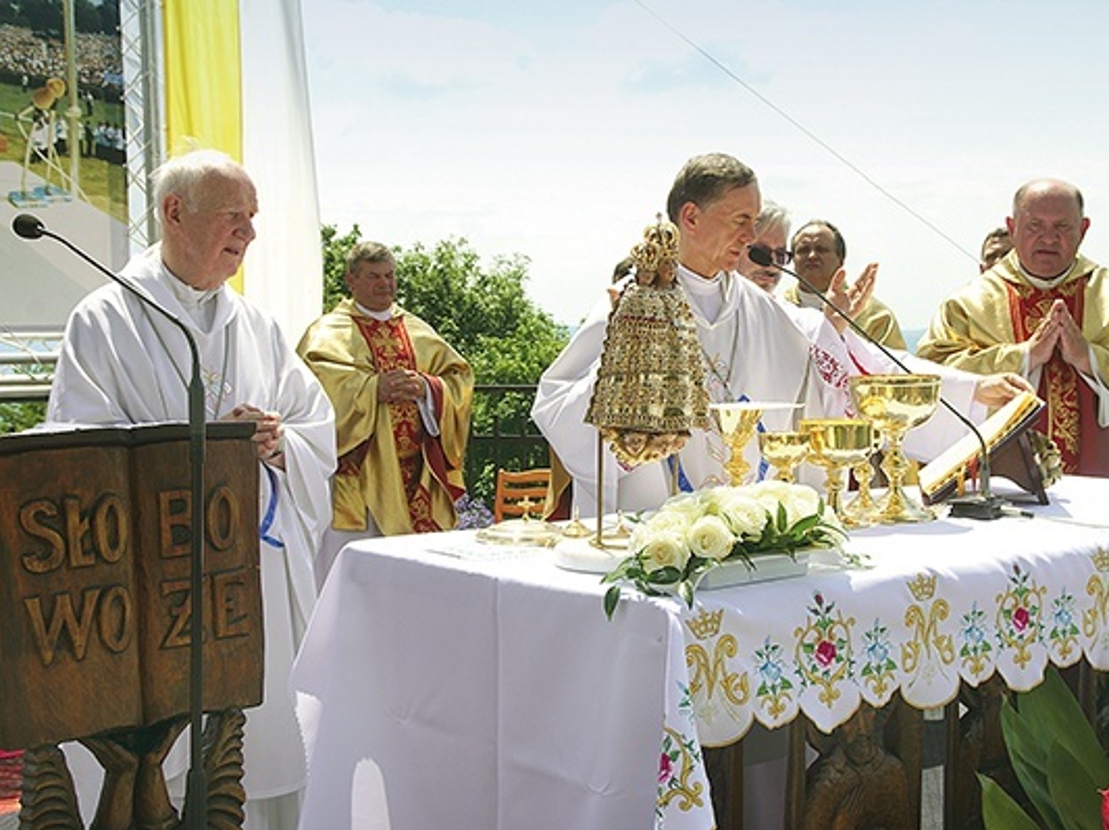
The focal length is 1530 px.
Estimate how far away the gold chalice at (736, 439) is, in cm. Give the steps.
Endpoints: (736, 402), (739, 486)
Physical span ≈ 19.1 cm
Apparent span = √((739 − 736)² + (486 − 402)²) = 84 px
Depth = focal length × physical span ÷ apparent span = 1530 × 19.1 ÷ 84 = 347.9 cm
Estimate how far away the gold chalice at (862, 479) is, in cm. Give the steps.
Endpoints: (860, 419), (860, 526)
Physical span ≈ 27.0 cm
Apparent span = 526 − 419 = 107 px
Depth = focal length × physical span ÷ apparent span = 1530 × 27.0 ÷ 107 = 386.1 cm
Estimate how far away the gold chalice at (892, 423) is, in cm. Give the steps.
Endpoints: (895, 374), (895, 522)
Physical span ≈ 37.1 cm
Apparent span = 522 − 374 = 148 px
Depth = focal length × physical span ÷ apparent span = 1530 × 37.1 ÷ 148 = 383.5 cm
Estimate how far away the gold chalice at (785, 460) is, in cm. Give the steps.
Endpoints: (760, 446), (811, 446)
Physical span ≈ 11.8 cm
Apparent span = 811 − 760 = 51 px
Depth = focal length × physical span ÷ apparent span = 1530 × 11.8 ÷ 51 = 354.0 cm
